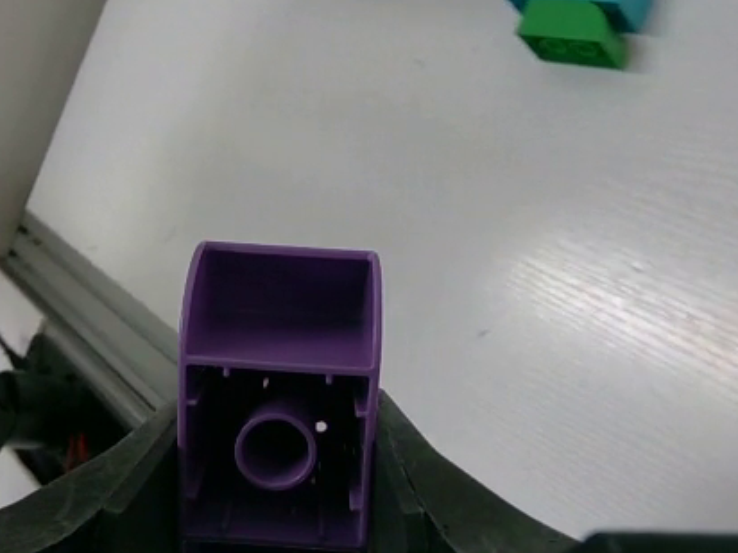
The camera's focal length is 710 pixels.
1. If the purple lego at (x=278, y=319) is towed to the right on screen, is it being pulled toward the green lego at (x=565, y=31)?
yes
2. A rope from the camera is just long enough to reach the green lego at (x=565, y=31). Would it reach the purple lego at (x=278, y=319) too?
yes
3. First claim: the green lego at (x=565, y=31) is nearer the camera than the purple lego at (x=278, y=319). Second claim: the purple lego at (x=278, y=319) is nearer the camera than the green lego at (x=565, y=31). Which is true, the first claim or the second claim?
the second claim
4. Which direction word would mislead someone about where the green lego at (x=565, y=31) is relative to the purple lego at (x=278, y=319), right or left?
left
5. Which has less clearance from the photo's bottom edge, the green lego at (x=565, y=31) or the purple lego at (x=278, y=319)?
the purple lego
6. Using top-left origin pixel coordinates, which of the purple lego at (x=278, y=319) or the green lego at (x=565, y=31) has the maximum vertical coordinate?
the purple lego
